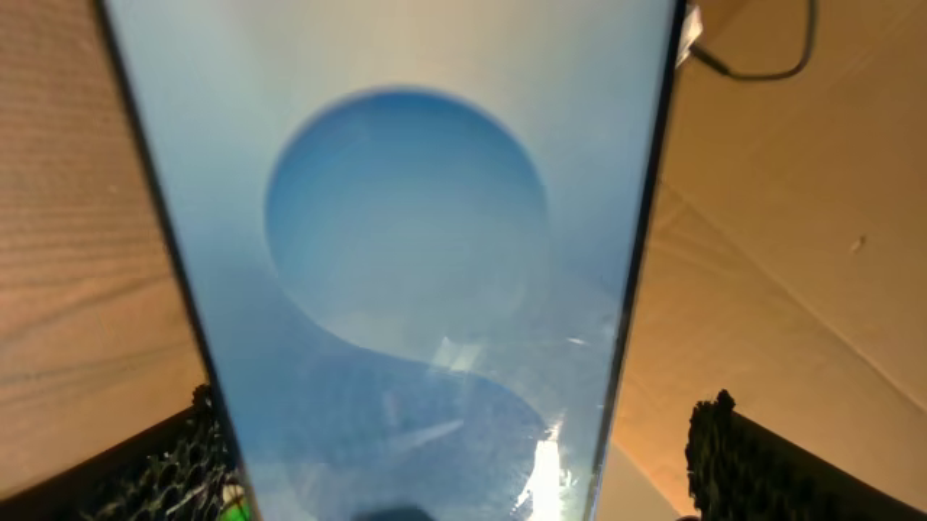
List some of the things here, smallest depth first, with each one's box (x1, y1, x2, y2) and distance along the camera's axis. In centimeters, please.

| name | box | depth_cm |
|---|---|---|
| black cable | [689, 0, 818, 81] | 74.2 |
| brown cardboard box | [614, 0, 927, 512] | 76.2 |

